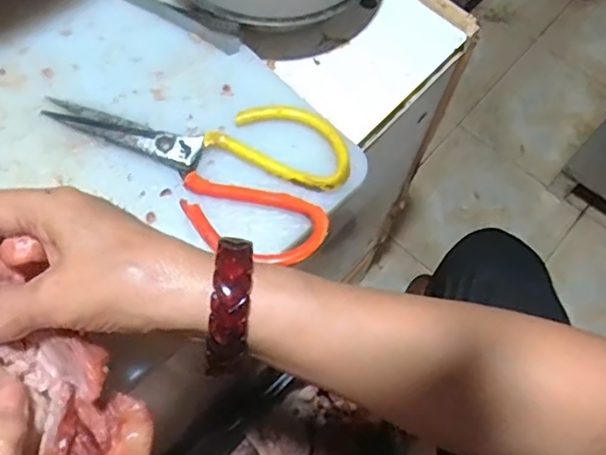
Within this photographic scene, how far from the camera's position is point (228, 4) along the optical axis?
0.510 m

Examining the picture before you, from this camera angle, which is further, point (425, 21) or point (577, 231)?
point (577, 231)

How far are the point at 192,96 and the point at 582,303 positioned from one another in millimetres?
967

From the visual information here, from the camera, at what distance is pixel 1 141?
1.455 feet

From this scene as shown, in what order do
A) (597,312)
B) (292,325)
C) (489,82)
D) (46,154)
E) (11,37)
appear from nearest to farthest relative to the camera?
1. (292,325)
2. (46,154)
3. (11,37)
4. (597,312)
5. (489,82)

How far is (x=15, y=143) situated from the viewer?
0.443 m

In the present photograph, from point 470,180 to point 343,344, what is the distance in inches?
39.36

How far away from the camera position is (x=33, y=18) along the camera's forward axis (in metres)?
0.491

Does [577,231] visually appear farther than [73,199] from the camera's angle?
Yes

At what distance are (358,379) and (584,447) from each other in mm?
110

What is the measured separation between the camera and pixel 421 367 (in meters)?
0.292

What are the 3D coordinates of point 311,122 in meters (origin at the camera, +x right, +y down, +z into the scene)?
(0.007, -0.079, 0.457)

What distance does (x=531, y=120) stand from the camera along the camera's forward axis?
136.0cm

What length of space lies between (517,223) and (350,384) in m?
0.988

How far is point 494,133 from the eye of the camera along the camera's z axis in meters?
1.280

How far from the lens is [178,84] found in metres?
0.472

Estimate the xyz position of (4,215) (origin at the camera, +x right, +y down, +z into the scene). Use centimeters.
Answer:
(-14.7, -0.6, 29.8)

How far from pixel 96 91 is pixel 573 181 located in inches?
38.56

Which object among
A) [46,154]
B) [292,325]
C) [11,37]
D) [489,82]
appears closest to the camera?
[292,325]

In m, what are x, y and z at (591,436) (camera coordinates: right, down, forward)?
(0.135, 0.098, 0.286)

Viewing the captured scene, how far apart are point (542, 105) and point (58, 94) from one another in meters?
1.132

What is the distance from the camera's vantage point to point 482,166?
1242mm

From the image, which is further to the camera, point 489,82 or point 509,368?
point 489,82
